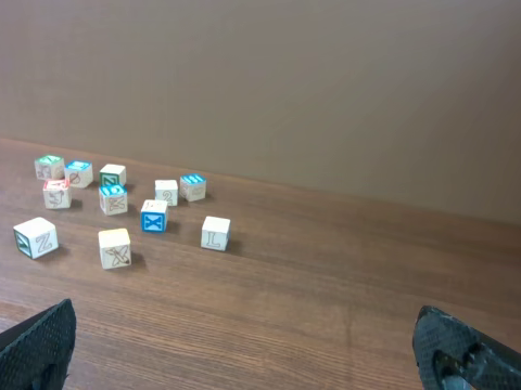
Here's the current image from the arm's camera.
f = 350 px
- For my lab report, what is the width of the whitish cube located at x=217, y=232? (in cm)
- Approx. 3.3 cm
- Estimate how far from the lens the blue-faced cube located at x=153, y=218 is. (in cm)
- Approx. 44.4 cm
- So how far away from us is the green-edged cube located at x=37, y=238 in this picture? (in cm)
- Approx. 37.0 cm
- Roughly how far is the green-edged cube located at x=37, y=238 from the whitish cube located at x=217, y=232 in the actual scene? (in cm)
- Approx. 19.3 cm
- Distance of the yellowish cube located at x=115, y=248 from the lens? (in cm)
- Approx. 37.0 cm
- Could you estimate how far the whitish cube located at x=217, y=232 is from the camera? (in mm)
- Approx. 419 mm
